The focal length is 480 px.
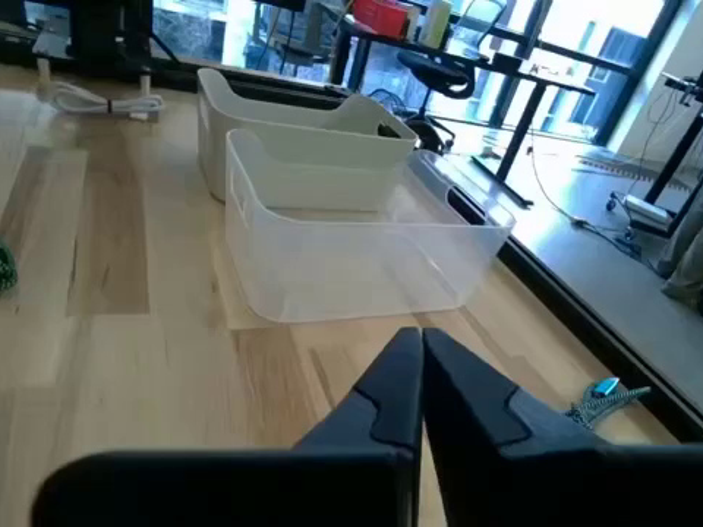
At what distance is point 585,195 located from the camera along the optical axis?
3.478 metres

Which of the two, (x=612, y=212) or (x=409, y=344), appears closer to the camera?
(x=409, y=344)

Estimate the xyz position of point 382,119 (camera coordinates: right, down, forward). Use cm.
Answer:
(3.6, -16.1, 53.2)

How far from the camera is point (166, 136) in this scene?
51.5cm

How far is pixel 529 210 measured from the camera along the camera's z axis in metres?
3.028

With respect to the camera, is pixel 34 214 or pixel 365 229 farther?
pixel 34 214

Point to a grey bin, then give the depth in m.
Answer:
(283, 109), 0.525 m

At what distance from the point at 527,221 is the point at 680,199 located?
141.8 centimetres

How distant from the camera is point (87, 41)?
1.935 feet

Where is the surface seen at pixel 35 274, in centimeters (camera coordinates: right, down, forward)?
(-19.1, 0.7, 29.9)

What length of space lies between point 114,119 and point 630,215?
335.6cm

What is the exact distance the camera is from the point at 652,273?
8.877 feet

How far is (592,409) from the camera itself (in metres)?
0.299

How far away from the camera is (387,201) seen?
483 millimetres

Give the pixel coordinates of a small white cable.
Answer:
[101,100]

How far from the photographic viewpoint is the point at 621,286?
96.68 inches

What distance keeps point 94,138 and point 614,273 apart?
272.4 centimetres

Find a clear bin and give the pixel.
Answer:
(359, 233)

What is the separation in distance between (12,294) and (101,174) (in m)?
0.165

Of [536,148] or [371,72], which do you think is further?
[536,148]
